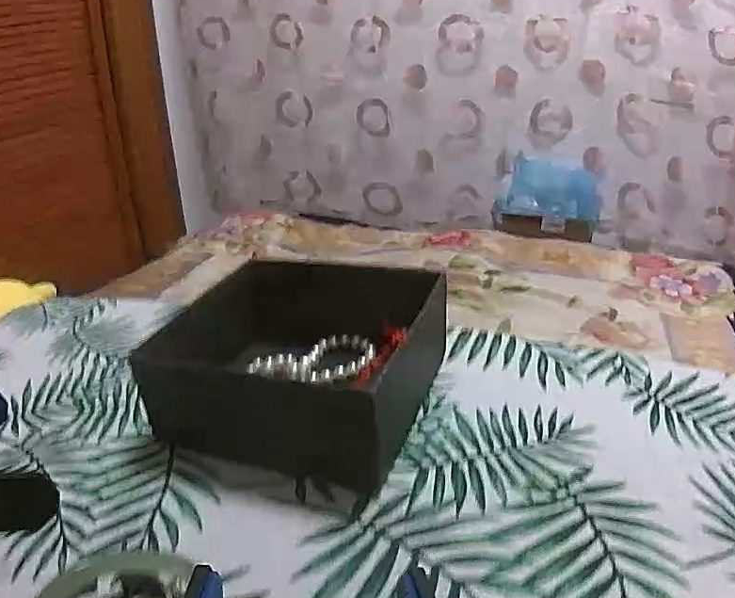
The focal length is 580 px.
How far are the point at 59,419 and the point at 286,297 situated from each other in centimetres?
16.4

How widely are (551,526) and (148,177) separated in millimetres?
1496

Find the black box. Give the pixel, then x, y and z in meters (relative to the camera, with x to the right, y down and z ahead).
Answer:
[304, 409], at (-0.027, 0.047, 0.242)

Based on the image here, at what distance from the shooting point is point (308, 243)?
1.48 m

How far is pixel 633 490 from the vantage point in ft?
0.80

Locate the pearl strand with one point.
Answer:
(313, 357)

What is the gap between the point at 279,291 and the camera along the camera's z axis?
372 mm

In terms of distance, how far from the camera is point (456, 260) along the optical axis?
1.36 metres

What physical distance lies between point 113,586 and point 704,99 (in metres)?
2.15

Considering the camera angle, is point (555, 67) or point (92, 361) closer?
point (92, 361)

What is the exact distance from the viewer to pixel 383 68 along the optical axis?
205.4 cm

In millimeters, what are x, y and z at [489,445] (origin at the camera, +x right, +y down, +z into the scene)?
(62, 71, 279)

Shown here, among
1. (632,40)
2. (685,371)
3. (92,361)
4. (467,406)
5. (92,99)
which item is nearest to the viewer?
(467,406)

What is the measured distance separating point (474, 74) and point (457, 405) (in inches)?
75.40

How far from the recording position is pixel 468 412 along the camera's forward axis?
1.005ft

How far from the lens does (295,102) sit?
220.6cm

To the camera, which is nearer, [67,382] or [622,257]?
[67,382]

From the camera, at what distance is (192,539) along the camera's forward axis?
0.752 feet

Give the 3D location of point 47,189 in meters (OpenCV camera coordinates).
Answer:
(-0.703, -0.284, 1.162)
